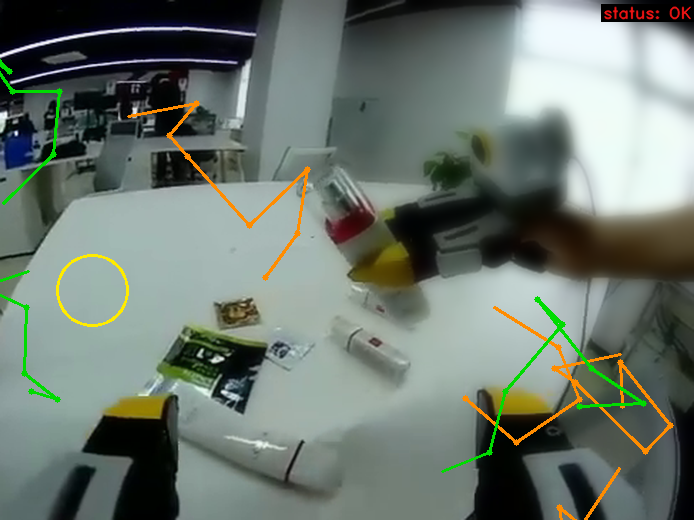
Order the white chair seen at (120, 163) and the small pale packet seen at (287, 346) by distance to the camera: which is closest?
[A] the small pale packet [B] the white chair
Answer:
[A]
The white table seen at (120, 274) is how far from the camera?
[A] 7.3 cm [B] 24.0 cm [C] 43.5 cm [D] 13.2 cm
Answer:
[C]
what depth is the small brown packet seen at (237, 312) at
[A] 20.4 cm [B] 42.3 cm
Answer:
[B]
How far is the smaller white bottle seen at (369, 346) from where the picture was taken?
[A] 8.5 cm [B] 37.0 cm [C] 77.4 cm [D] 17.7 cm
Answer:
[B]
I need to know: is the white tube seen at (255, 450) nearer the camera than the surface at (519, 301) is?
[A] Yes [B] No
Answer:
[A]
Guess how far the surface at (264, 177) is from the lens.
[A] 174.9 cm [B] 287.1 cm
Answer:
[B]
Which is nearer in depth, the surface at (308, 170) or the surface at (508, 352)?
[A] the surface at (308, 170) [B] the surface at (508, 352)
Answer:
[B]
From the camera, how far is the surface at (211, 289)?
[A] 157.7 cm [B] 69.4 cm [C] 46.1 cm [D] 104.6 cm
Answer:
[C]
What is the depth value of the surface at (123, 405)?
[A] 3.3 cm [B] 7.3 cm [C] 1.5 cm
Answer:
[B]
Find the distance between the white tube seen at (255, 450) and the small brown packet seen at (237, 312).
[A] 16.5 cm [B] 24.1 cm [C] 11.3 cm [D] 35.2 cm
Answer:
[B]
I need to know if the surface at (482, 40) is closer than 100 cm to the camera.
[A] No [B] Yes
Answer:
[A]
